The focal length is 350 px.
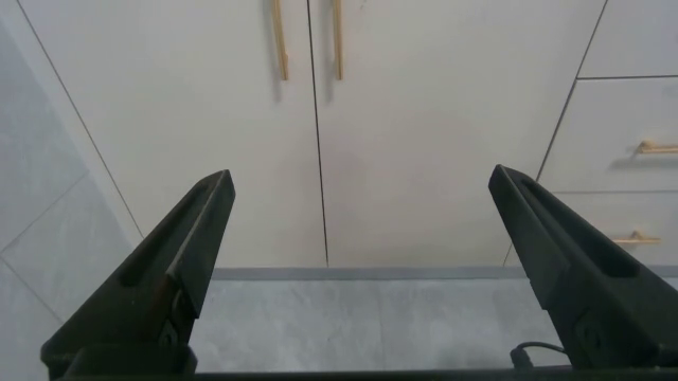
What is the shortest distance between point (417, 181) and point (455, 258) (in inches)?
9.42

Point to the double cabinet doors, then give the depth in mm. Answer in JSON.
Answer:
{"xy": [318, 127], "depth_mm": 575}

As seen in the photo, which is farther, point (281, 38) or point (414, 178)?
point (414, 178)

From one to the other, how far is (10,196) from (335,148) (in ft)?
1.600

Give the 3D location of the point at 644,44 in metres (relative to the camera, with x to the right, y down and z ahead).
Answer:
(0.431, -0.214, 0.490)

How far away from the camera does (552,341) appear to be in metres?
0.767

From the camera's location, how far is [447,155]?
60.5 cm

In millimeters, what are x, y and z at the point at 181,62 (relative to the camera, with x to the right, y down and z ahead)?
(-235, -197, 511)

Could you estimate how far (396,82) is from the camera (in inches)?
20.70

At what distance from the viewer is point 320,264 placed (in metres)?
0.786

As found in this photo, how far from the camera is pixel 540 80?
0.522 metres

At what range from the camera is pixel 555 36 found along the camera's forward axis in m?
0.484

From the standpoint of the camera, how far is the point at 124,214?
69.5 centimetres

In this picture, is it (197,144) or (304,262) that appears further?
(304,262)

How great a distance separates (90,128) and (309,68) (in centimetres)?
38.9

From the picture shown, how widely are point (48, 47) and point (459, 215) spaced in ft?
2.419

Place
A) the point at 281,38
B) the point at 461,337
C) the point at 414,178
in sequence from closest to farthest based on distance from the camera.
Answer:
the point at 281,38 → the point at 414,178 → the point at 461,337

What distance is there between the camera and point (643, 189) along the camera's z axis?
645 millimetres
